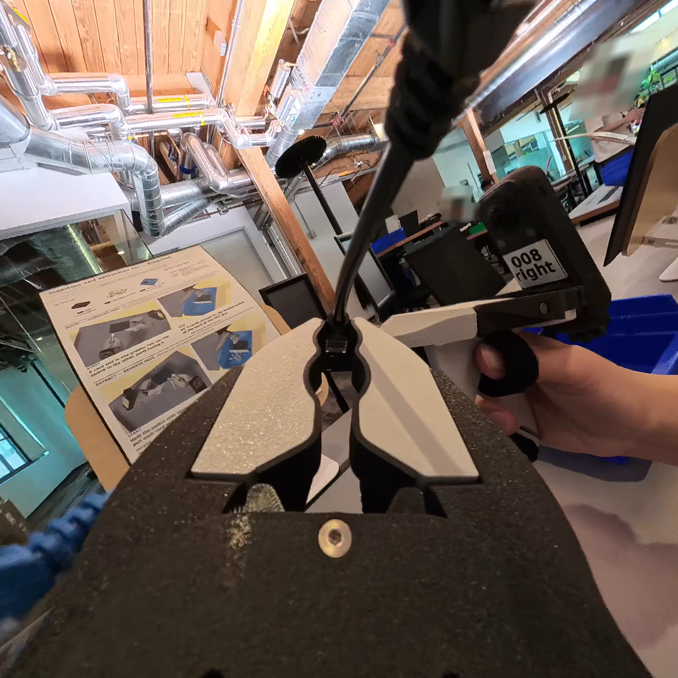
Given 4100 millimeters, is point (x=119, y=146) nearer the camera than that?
Yes
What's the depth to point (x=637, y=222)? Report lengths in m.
0.589 meters
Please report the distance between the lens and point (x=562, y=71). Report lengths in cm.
485.8 centimeters
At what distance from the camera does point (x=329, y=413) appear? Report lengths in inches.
105.3 inches
